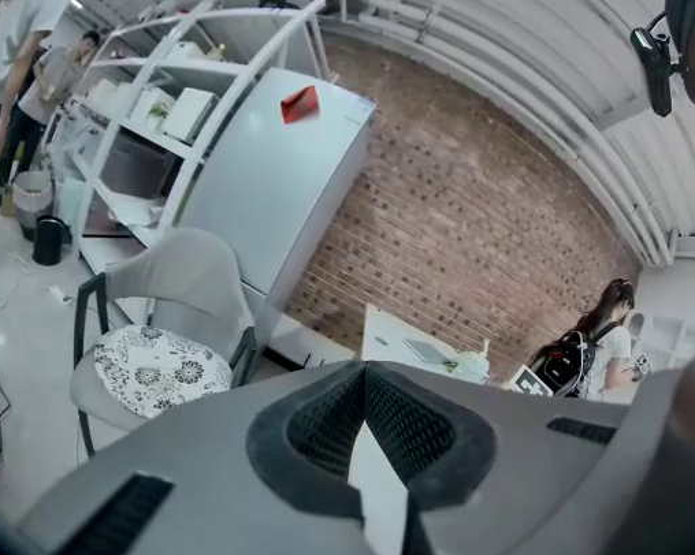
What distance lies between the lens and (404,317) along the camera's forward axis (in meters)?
1.41

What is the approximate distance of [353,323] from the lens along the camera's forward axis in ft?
4.73

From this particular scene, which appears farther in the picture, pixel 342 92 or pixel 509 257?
pixel 509 257

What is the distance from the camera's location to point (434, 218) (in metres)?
1.30

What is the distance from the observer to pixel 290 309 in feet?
4.78

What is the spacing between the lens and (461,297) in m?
1.36

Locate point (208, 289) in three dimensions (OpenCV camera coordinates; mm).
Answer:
(-514, 50, 700)

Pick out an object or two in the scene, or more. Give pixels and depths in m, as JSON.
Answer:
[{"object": "chair", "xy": [201, 274], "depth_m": 0.685}, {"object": "white cabinet", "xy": [270, 187], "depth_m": 0.722}, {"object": "red label", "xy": [300, 105], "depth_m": 0.653}]

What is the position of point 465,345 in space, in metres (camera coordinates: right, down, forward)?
(0.890, 0.533, 1.408)

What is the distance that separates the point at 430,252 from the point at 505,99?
1330 millimetres

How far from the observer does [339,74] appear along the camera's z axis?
118.8cm

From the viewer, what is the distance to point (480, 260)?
1.31 m

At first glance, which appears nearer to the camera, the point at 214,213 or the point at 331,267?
the point at 214,213

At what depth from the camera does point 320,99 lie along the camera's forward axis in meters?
0.65

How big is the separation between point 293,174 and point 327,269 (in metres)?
0.77

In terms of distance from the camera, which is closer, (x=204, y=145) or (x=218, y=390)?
(x=218, y=390)

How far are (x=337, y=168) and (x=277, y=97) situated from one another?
0.42 m

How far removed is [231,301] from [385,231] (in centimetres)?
100.0
